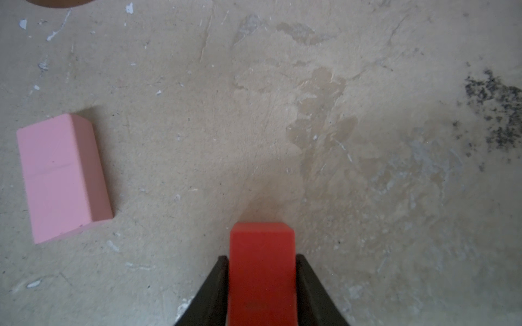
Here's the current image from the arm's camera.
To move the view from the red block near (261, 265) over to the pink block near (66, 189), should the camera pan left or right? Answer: left
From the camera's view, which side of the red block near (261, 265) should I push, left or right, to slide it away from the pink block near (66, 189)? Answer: left
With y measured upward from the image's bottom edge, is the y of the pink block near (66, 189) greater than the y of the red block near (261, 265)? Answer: yes
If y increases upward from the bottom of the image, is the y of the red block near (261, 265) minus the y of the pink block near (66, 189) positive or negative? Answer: negative
